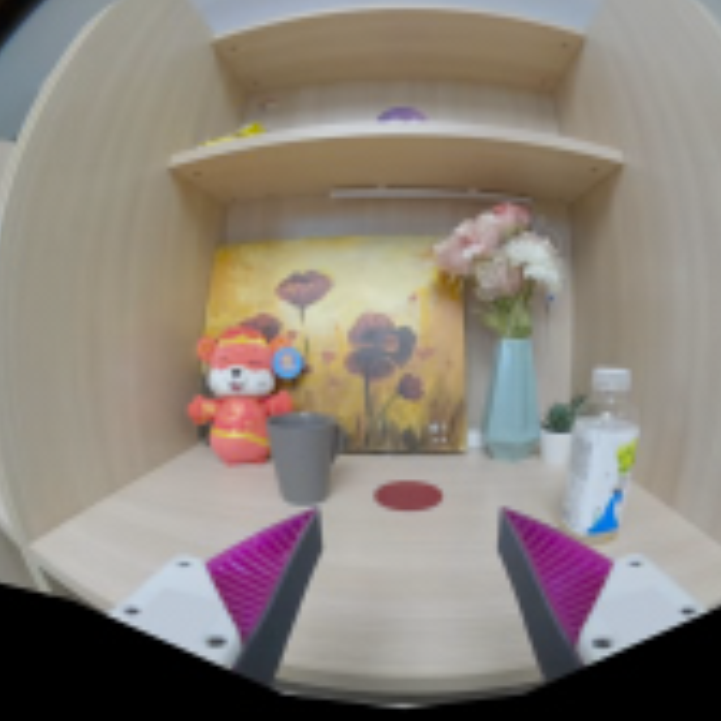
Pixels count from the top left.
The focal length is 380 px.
### Relative to the spot at (624, 457), how far back does the small dark red round coaster at (409, 495) sit? No need to be exact.
0.18 m.

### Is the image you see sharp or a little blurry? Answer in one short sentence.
The image is a little blurry, with fine details softened.

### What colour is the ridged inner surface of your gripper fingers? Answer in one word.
Magenta

### Which of the small grey cup at (306, 452) and the yellow floral picture panel at (345, 328) is the camera farther from?
I think the yellow floral picture panel.

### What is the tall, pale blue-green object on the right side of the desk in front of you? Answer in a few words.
A vase holding flowers

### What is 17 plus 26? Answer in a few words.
It is 43

